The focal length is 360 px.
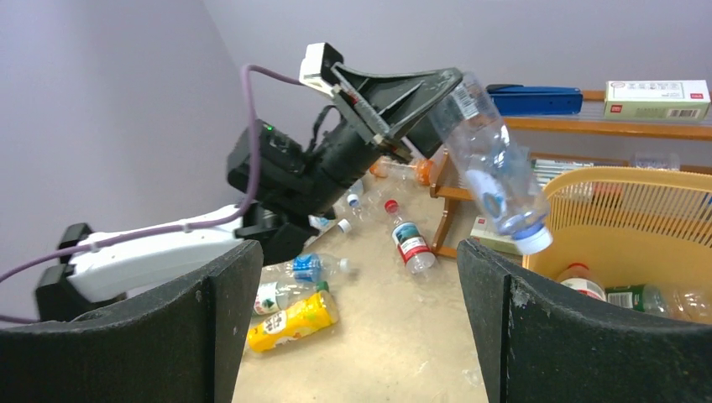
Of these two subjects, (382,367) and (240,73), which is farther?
(240,73)

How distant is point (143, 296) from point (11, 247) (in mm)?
837

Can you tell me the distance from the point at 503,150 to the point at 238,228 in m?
0.277

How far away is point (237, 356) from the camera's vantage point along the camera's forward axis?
12.0 cm

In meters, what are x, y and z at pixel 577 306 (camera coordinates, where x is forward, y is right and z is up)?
(0.078, 0.047, -0.022)

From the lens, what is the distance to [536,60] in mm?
652

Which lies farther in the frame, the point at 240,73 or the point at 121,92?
the point at 240,73

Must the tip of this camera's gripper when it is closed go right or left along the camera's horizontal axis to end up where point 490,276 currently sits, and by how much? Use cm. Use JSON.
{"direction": "right", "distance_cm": 4.1}

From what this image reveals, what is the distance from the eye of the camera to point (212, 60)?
38.20 inches

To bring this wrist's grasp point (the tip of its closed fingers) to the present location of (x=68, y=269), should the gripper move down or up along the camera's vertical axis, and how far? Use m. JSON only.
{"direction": "down", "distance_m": 0.048}

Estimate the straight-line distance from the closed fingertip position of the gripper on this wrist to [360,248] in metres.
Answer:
0.701

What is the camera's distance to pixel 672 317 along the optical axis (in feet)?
1.507

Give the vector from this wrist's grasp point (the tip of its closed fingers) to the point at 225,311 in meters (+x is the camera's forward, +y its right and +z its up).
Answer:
(-0.041, -0.040, -0.016)

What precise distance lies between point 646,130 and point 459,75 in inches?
13.78

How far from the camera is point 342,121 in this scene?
1.218 ft

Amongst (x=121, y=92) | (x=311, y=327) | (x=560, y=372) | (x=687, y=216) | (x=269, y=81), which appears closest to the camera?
(x=560, y=372)

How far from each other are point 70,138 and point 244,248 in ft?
2.671

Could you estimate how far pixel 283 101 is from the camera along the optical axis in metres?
1.048

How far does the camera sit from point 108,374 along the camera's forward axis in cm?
6.0

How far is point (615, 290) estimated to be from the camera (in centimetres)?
52.0

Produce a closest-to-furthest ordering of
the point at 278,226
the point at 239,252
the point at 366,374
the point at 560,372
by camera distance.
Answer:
1. the point at 560,372
2. the point at 239,252
3. the point at 278,226
4. the point at 366,374

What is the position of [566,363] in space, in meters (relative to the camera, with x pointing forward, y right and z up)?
(0.071, 0.040, -0.031)

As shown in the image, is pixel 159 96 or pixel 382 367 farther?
pixel 159 96

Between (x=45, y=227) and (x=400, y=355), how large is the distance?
733 millimetres

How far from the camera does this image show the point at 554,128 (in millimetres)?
533

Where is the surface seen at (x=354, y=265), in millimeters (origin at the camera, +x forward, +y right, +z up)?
(820, -18, -133)

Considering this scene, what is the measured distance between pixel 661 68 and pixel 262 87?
3.002ft
